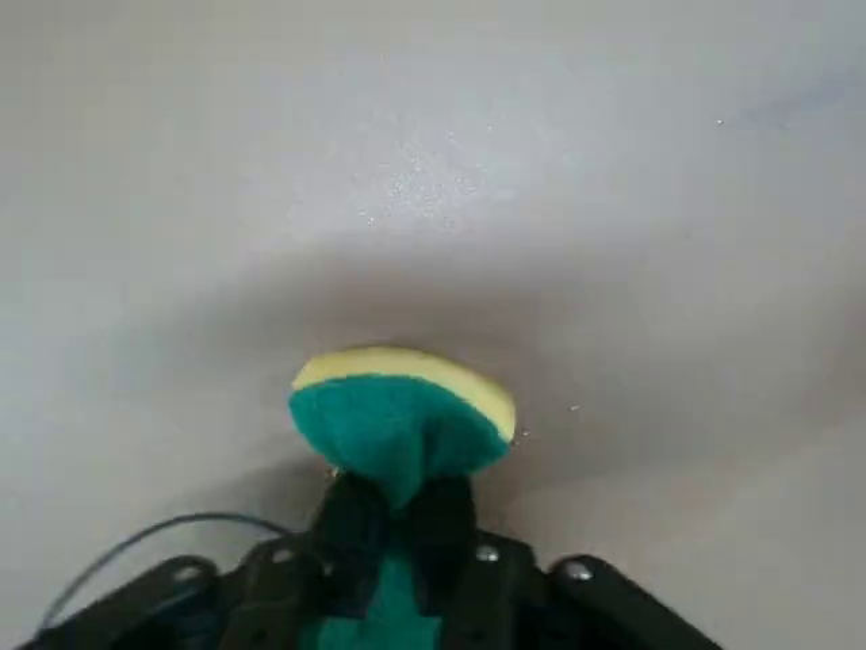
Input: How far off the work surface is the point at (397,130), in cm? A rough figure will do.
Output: It's 0 centimeters up.
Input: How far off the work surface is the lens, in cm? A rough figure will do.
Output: The camera is at 17 centimeters.
